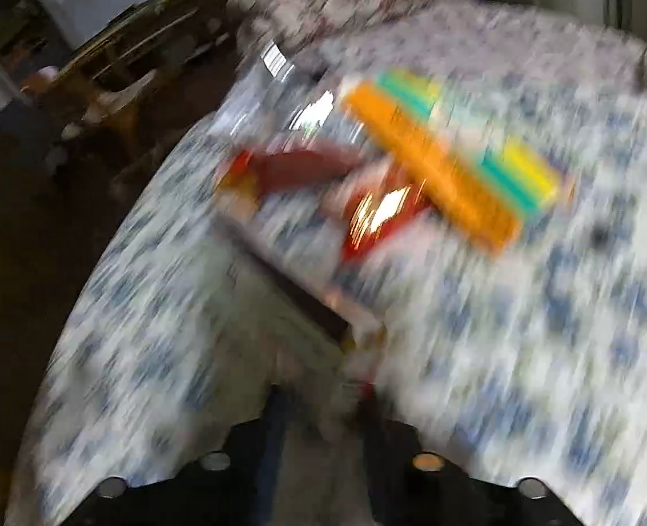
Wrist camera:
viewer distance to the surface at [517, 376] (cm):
11.0
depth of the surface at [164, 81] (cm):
113.4
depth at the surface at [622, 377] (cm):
9.2
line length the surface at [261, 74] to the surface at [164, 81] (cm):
131.3
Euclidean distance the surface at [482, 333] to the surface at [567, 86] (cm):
23.7
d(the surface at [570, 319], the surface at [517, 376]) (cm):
3.5
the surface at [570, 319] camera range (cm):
11.5
